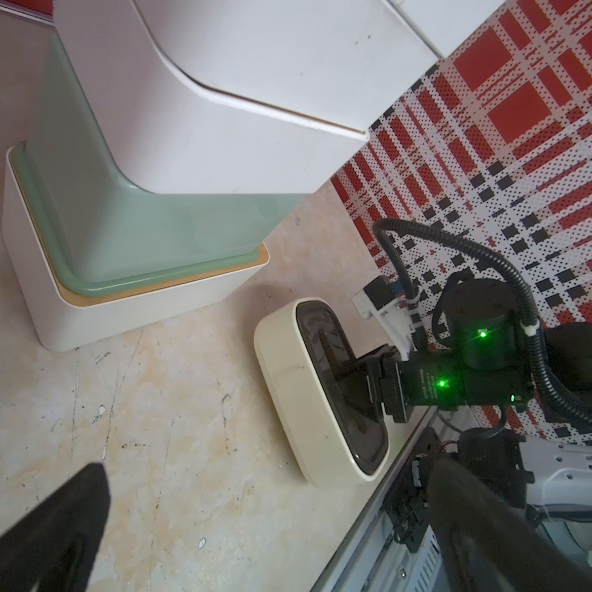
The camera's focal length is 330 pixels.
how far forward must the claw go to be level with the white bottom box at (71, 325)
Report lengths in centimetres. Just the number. 14.8
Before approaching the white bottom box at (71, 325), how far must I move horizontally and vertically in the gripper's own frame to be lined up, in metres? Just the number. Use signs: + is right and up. (-0.146, -0.044)
